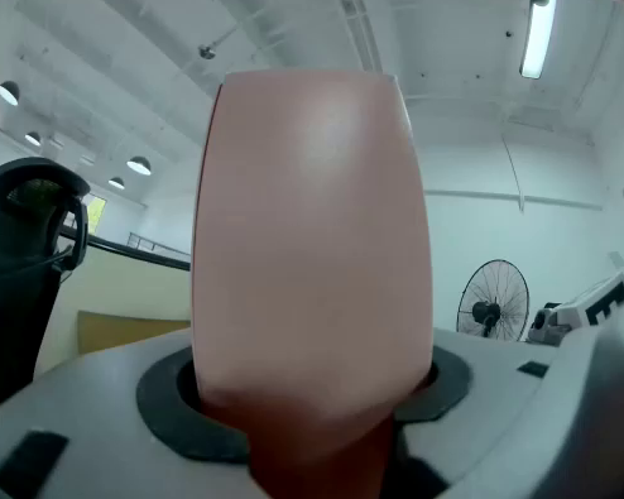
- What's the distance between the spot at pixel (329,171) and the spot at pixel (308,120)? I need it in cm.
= 2.5
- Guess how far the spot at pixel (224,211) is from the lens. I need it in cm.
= 6.3
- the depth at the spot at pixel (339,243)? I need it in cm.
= 6.3
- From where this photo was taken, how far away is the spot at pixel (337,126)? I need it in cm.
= 6.8
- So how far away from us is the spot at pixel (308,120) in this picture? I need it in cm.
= 6.7
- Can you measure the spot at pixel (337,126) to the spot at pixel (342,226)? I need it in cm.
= 4.2
